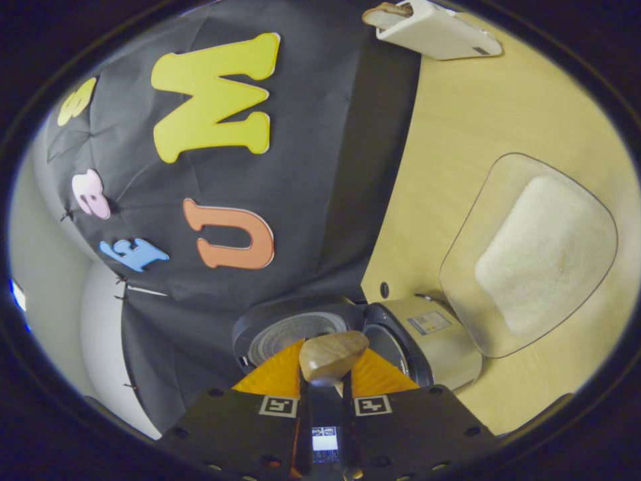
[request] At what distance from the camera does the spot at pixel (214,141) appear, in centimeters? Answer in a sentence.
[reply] The estimated depth of the spot at pixel (214,141) from the camera is 41.1 centimeters.
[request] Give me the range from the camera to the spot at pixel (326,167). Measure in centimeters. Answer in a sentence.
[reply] The spot at pixel (326,167) sits 52.0 centimeters from the camera.
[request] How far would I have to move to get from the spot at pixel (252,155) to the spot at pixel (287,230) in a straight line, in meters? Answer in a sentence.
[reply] Between the spot at pixel (252,155) and the spot at pixel (287,230), the distance is 0.275 meters.
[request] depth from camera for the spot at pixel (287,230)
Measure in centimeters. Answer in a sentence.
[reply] The depth of the spot at pixel (287,230) is 65.2 centimeters.
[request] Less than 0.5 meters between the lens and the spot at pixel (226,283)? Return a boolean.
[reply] false
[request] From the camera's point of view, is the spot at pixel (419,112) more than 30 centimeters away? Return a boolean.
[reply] true
